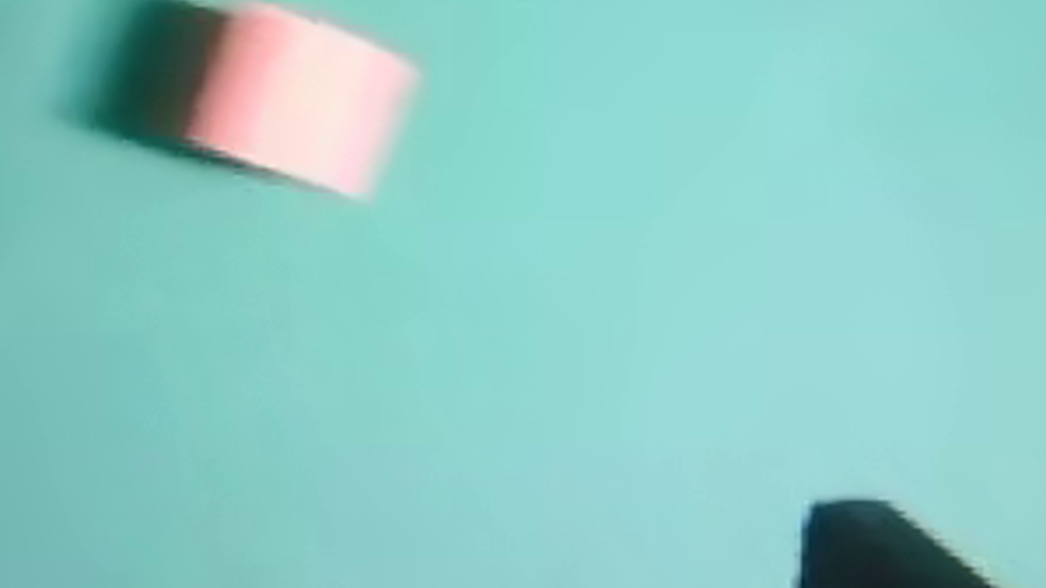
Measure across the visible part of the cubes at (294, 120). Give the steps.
Actual size ≈ 3.0 cm
Endpoints: (276, 171), (328, 26)
Apparent size = √((328 − 276)² + (171 − 26)²) = 154 px
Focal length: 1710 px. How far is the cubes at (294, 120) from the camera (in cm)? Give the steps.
Depth = focal length × actual size ÷ apparent size = 1710 × 3.0 ÷ 154 = 33.3 cm
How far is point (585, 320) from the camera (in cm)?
40.1
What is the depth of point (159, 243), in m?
0.35
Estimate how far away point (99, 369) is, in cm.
34.9
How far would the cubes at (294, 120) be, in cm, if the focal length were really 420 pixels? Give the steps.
Depth = focal length × actual size ÷ apparent size = 420 × 3.0 ÷ 154 = 8.2 cm
